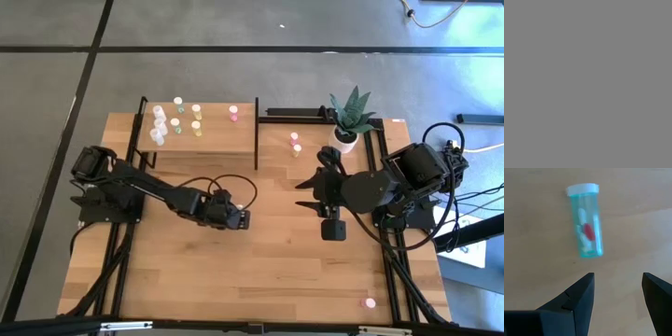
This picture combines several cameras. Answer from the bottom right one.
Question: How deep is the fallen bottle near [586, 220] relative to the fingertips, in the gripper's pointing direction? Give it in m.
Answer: 0.057

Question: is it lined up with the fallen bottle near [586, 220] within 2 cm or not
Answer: No.

